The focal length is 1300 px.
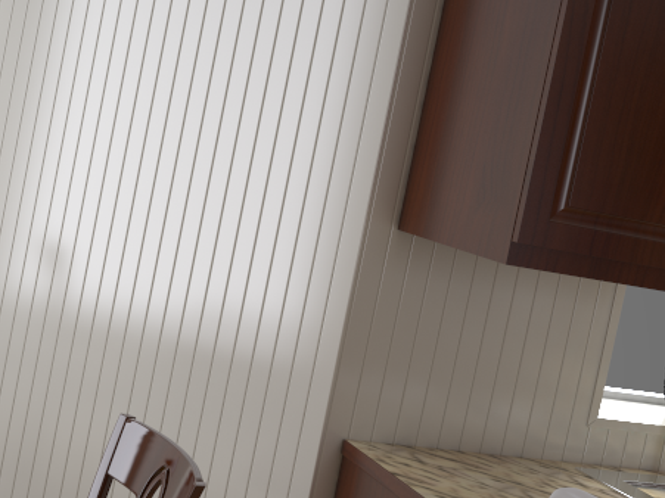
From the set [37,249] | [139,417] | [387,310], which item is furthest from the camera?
[37,249]

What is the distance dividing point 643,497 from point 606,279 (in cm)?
58

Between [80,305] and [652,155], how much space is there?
1412 millimetres

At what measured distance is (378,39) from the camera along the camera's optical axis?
2.63m

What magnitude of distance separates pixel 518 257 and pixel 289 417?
688 millimetres

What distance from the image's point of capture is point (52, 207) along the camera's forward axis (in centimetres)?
313

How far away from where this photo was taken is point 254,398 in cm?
276

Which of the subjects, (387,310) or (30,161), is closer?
(387,310)

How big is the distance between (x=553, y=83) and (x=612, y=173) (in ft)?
0.66

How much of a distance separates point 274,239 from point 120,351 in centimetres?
50

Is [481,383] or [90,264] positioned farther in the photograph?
[90,264]

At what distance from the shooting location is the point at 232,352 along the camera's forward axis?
2.80m

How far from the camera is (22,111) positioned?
3.21 m

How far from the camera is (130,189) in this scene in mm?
2990

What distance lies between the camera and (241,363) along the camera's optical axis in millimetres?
2790

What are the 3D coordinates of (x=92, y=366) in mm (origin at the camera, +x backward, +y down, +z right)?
(-3033, 273, -560)

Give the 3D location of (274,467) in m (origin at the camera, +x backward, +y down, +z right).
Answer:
(-2.73, 0.46, -0.12)

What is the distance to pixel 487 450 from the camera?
9.27 feet

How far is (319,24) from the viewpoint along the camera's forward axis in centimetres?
272

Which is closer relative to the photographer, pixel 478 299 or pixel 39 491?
pixel 478 299

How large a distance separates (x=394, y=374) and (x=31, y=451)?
975mm

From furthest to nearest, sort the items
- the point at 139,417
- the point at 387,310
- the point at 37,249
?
the point at 37,249, the point at 139,417, the point at 387,310

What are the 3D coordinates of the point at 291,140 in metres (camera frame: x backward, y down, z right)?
(-2.74, -0.23, -0.09)
